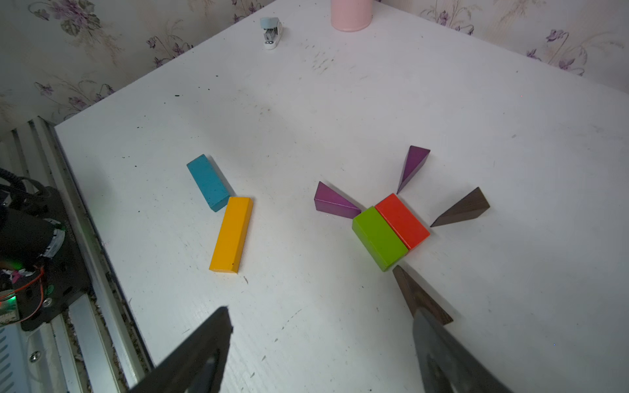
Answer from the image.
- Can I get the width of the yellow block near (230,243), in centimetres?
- 3.3 centimetres
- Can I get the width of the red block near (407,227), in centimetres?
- 2.9 centimetres
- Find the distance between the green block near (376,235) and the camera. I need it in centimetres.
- 24.5 centimetres
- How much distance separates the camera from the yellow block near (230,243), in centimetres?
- 26.9 centimetres
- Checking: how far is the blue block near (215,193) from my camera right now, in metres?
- 0.305 metres
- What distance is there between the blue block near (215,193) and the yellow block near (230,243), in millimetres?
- 77 millimetres
